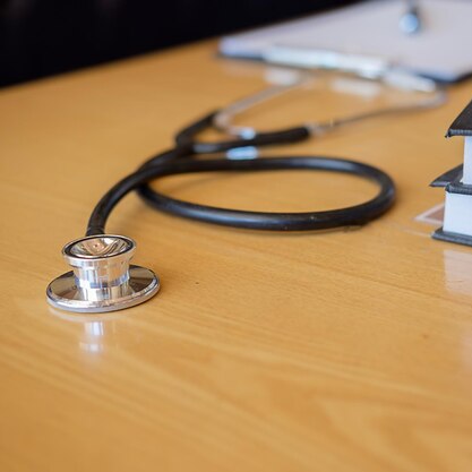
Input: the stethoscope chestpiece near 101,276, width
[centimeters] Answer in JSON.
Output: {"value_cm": 4.4}
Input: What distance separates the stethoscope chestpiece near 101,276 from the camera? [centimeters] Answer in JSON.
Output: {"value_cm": 59.4}
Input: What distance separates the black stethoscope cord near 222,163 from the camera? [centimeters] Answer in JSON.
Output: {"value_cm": 74.2}
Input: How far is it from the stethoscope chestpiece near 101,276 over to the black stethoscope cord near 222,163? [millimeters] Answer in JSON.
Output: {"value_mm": 161}
